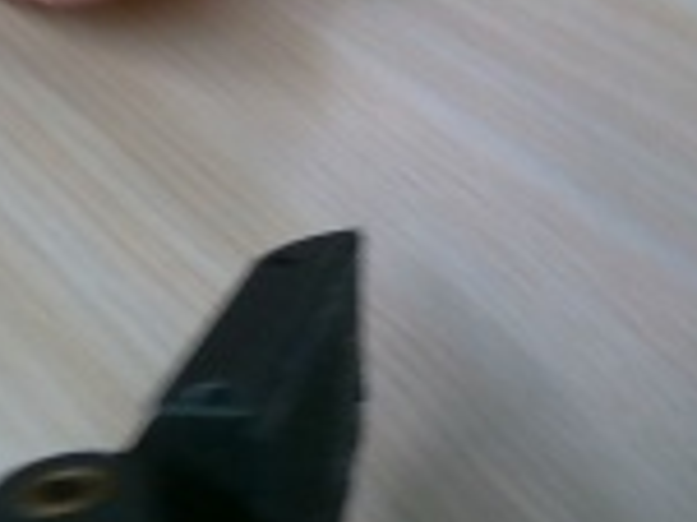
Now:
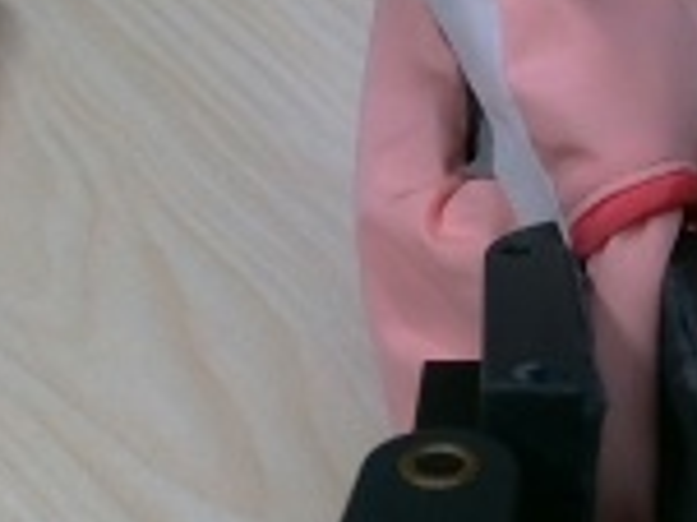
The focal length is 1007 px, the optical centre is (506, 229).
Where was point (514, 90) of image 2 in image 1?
out of view
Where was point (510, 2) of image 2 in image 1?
out of view
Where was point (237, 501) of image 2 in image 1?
out of view
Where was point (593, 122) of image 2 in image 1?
out of view
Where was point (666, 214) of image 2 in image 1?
out of view
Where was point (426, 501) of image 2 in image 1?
on the gripper
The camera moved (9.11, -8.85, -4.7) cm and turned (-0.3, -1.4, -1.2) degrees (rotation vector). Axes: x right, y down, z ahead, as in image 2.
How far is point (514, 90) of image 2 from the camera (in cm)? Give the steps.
Same point in image 1: out of view, so can't triangulate
Estimated depth ≈ 9.8 cm
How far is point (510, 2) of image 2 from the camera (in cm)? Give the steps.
Same point in image 1: out of view, so can't triangulate
Estimated depth ≈ 9.8 cm
